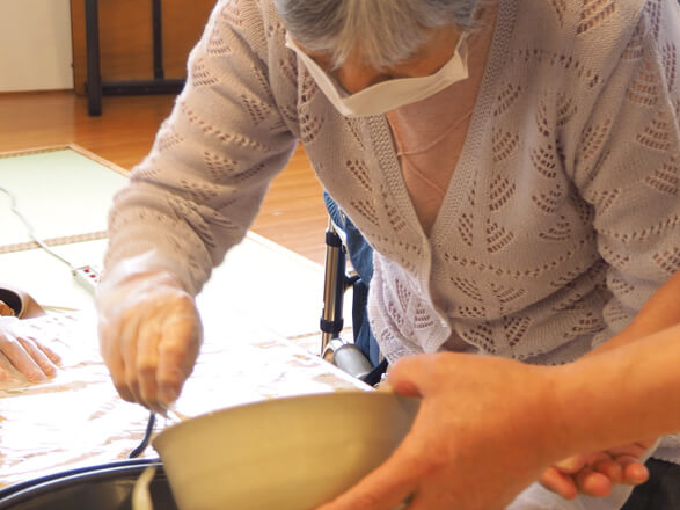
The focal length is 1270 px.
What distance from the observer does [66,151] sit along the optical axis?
4.87 metres

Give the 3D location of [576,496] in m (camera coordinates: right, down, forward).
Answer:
(0.18, 0.18, 0.98)

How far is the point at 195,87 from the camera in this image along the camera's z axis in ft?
4.16

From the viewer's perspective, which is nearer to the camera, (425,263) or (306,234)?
(425,263)

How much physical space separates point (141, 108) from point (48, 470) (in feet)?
15.0

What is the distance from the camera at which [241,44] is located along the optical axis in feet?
4.05

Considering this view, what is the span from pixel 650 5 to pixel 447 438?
1.84 ft

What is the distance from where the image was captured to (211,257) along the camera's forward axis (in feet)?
4.25

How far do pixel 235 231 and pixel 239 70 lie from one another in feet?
0.59

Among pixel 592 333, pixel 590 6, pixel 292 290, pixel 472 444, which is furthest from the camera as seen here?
pixel 292 290

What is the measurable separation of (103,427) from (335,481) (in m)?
0.54

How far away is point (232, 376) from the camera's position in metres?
1.37

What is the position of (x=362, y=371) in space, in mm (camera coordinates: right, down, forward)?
(33, 178, 1946)

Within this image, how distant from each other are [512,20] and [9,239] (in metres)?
2.91

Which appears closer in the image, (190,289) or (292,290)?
(190,289)

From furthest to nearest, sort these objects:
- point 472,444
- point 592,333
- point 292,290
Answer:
point 292,290 > point 592,333 > point 472,444

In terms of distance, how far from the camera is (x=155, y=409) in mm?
1046

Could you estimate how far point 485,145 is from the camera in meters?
1.21

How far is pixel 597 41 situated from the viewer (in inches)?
44.2

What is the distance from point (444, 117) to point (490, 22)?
0.11 m

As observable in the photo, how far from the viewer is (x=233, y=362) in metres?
1.41

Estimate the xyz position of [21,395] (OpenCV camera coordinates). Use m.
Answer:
(-0.34, 0.15, 1.31)

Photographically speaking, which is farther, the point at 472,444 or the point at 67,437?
the point at 67,437
